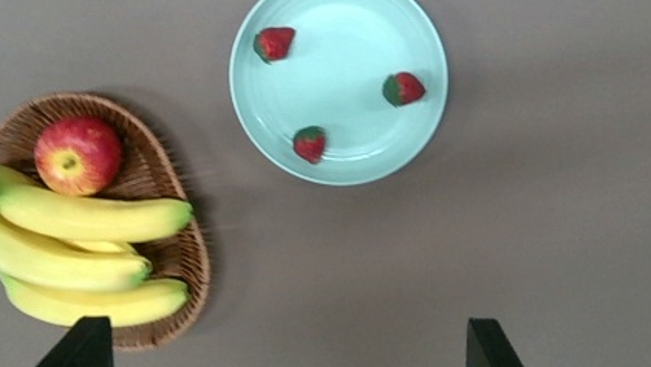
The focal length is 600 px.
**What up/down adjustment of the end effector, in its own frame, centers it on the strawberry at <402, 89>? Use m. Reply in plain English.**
The TCP, moving up or down in the end effector's frame to center on the strawberry at <402, 89>, needs to go 0.044 m up.

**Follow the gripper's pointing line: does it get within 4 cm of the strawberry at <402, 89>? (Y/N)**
N

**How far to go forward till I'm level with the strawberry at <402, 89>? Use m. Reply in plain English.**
Only counting the approach direction, the strawberry at <402, 89> is forward of the fingertip plane by 0.363 m.

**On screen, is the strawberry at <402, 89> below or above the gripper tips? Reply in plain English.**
In the image, the strawberry at <402, 89> is above the gripper tips.

